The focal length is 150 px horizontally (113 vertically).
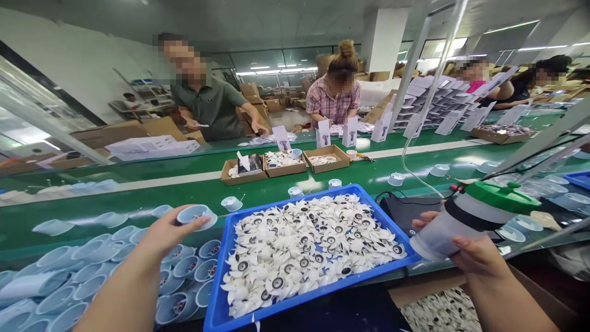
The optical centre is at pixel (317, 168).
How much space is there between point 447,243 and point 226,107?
1.464 meters

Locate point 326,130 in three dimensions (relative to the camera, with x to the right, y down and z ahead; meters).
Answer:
(0.052, -0.294, 0.857)

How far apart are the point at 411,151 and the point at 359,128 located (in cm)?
52.0

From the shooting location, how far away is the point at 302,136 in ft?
3.984

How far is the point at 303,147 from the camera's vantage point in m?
1.180

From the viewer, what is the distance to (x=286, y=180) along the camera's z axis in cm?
72.5

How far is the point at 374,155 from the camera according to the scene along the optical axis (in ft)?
2.659

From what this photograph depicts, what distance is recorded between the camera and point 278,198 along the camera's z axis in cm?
64.3

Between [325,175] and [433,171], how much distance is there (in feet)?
1.691

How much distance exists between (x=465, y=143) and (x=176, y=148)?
6.492ft

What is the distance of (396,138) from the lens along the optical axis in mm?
1136

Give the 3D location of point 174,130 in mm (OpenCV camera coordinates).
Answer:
(-1813, -639, 1841)

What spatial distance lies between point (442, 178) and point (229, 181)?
38.98 inches

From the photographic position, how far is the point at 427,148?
89.1 cm

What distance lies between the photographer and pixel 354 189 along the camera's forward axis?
52.0 centimetres

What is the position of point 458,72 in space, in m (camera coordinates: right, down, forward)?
(1.253, -1.130, 1.285)

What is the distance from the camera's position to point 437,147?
35.47 inches
